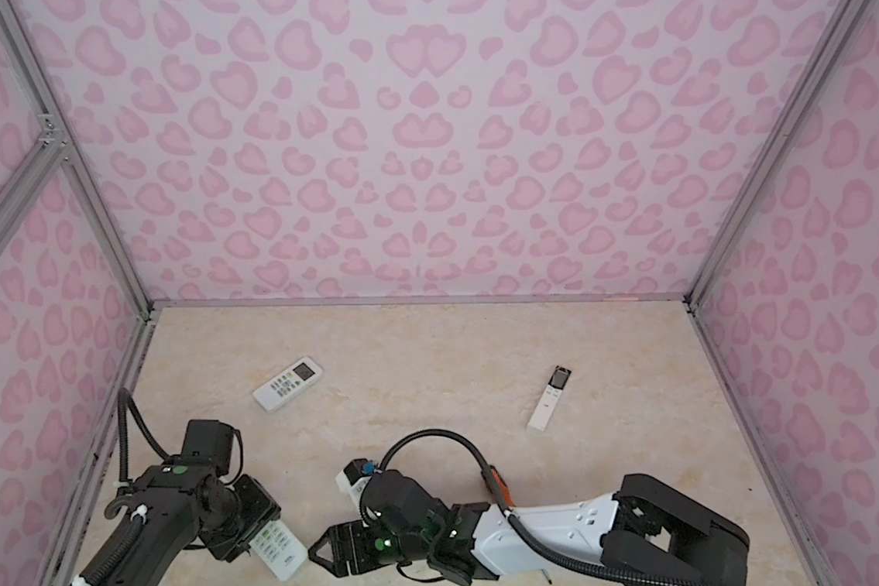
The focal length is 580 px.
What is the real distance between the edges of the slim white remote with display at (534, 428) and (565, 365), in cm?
14.5
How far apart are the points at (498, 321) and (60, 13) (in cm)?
89.9
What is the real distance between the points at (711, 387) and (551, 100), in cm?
60.9
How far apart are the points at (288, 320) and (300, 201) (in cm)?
25.1
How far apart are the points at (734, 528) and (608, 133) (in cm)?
71.3
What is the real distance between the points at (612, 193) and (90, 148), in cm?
93.3
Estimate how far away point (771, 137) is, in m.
0.98
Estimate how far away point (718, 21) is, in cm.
85.8
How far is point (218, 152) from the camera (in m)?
1.00
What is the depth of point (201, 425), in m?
0.71
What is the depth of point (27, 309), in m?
0.90
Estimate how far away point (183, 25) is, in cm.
85.4
